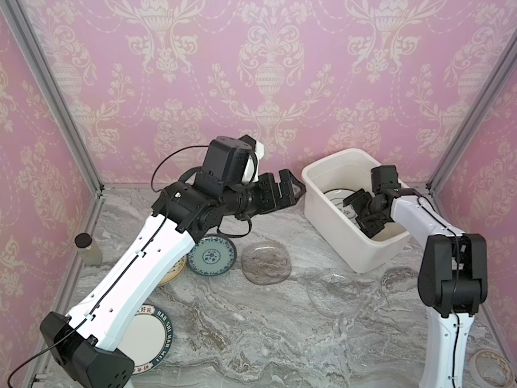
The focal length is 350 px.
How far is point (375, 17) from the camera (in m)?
0.847
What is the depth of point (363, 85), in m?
0.980
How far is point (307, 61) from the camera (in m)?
0.931
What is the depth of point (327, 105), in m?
1.032
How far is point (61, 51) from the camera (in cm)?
91.2
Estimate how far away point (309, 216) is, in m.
1.143
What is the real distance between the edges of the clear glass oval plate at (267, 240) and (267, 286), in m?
0.149
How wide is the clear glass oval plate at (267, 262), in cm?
15.3
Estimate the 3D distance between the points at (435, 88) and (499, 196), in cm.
34.8
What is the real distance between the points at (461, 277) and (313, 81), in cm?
63.4
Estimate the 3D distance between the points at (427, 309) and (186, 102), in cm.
80.9
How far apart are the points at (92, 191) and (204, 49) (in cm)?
66.2
